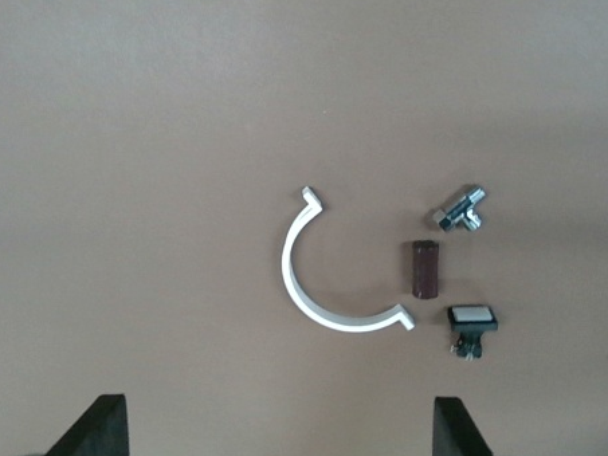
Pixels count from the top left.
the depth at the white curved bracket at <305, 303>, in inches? The white curved bracket at <305, 303> sits about 23.5 in away.
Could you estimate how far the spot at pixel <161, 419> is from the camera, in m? It's roughly 0.679 m from the lens.
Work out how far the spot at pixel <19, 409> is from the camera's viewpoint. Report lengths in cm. About 69.0 cm.
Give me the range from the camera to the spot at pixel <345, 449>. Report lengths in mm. Its depth is about 672 mm.
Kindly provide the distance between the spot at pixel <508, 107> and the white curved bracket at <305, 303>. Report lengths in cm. That's roughly 30.5 cm.
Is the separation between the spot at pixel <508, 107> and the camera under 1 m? Yes.
